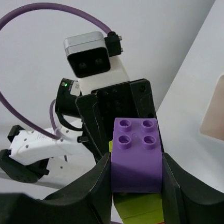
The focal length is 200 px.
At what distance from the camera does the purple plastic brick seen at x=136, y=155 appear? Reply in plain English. In camera coordinates, the purple plastic brick seen at x=136, y=155 has a depth of 12.2 cm.
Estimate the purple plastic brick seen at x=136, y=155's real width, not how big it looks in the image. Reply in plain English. In reality, the purple plastic brick seen at x=136, y=155 is 3.0 cm wide.
